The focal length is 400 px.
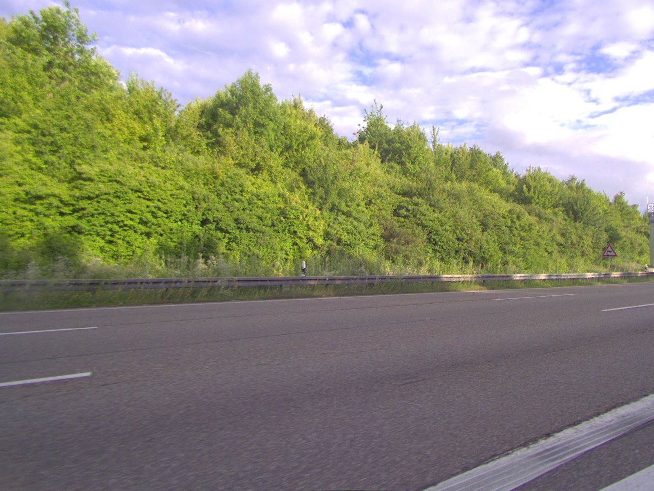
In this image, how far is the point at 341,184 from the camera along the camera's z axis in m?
25.6

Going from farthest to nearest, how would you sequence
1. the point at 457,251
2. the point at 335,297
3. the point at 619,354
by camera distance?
1. the point at 457,251
2. the point at 335,297
3. the point at 619,354

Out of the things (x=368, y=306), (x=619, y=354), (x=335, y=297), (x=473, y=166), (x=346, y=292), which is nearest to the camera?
(x=619, y=354)

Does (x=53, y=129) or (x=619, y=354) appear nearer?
(x=619, y=354)

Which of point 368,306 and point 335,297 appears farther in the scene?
point 335,297

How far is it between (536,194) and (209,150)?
112 feet

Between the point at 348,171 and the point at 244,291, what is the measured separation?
17.1 m

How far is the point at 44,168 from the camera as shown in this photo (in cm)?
1919

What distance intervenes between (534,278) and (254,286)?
17.6m

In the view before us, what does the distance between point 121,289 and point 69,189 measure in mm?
7278

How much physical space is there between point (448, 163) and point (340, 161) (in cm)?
1878

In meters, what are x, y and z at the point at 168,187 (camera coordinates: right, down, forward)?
(-7.58, -2.66, 19.91)

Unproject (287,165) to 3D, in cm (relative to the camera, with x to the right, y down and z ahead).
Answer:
(-295, -589, 3132)

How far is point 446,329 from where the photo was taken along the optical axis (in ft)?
24.0

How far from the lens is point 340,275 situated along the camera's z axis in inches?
649

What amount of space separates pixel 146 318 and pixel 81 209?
1044 centimetres

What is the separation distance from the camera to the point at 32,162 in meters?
18.8

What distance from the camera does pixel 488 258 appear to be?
27.4 meters

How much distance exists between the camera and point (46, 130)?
1940 centimetres

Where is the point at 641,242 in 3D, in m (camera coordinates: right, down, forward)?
(40.52, -0.42, 49.21)

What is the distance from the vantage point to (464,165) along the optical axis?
147 feet

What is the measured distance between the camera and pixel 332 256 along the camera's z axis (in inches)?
762

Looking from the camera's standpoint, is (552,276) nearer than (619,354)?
No
